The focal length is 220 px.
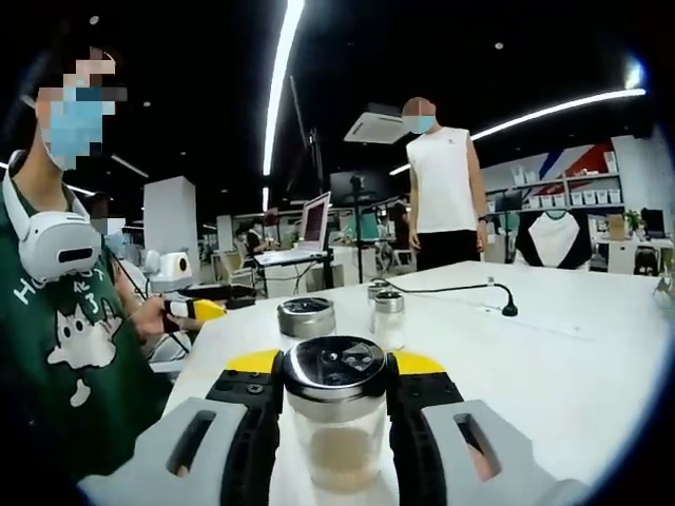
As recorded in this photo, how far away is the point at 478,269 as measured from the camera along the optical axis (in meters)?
0.829

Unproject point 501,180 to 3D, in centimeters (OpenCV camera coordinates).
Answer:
(372.6, -161.5, 377.5)

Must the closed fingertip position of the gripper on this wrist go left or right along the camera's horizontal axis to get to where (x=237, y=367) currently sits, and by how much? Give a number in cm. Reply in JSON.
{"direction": "left", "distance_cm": 5.4}

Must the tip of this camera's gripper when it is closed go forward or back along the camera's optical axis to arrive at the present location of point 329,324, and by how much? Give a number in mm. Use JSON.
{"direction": "forward", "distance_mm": 68}

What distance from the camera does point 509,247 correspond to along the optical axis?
114.70 inches

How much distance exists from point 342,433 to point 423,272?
0.901 meters

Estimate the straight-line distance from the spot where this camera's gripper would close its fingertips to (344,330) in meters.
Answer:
0.313

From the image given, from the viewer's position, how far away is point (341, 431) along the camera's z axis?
0.265 feet

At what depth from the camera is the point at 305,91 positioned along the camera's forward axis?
219.3 centimetres

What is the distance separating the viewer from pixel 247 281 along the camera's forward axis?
2.550 m

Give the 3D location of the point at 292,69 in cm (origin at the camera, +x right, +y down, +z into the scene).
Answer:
(-45.9, -197.8, 175.4)

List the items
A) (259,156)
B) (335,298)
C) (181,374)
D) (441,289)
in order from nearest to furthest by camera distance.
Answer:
(181,374) < (441,289) < (335,298) < (259,156)

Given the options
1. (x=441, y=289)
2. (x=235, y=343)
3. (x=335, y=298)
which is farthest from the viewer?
(x=335, y=298)

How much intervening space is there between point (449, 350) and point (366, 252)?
204.4 cm

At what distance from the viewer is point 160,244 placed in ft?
10.038

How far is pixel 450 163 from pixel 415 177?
277 mm

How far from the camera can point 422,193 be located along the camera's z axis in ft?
4.097

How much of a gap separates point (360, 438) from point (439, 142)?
1.422 metres

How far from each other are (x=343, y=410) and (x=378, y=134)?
3618 mm

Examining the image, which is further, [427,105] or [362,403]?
[427,105]

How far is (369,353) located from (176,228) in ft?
14.325

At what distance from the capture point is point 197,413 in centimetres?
4.5

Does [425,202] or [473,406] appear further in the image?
[425,202]

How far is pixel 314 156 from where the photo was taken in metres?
1.015

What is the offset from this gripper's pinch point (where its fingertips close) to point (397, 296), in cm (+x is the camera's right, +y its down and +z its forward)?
(8.2, 1.1, 19.5)

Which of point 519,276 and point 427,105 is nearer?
point 519,276

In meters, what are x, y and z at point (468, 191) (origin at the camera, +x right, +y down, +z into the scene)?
(0.766, -0.353, 1.079)
